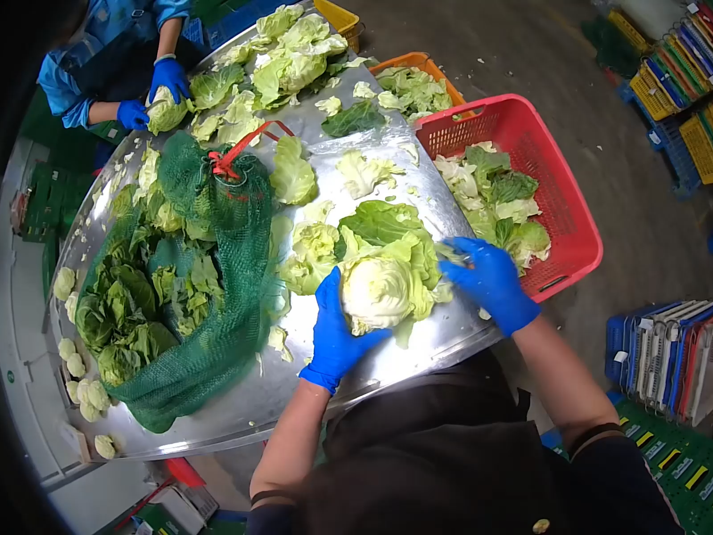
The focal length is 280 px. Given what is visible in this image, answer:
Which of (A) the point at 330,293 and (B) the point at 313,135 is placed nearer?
(A) the point at 330,293

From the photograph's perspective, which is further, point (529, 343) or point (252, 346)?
point (252, 346)

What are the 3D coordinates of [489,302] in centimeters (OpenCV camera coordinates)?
(16.5, 4.4, 31.4)

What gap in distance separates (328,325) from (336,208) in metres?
0.240

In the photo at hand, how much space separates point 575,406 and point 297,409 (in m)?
0.368

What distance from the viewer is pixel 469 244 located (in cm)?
35.3

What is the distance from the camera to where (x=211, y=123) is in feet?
1.941

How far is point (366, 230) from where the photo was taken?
487 millimetres

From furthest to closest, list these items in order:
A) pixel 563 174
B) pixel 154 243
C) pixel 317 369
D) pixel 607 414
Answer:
pixel 563 174, pixel 154 243, pixel 317 369, pixel 607 414

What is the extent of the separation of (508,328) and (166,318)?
738 mm

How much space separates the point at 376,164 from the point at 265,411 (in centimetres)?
56.0

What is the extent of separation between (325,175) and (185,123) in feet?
1.713

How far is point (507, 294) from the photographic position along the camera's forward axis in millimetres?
307

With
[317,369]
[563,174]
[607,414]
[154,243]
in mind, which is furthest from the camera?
[563,174]

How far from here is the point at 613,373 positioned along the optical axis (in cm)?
102.1

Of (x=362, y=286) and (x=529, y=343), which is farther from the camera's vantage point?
(x=362, y=286)

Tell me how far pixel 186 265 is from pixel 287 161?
13.57 inches

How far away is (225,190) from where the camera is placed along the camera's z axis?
43.0 cm

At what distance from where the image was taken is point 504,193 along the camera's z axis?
2.729 ft

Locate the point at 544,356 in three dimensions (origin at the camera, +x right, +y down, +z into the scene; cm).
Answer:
(22.1, 10.9, 26.0)

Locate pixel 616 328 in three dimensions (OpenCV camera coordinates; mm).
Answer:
(1572, 383, 1087)

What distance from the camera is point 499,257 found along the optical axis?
1.063 feet

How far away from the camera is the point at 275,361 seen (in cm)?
52.9
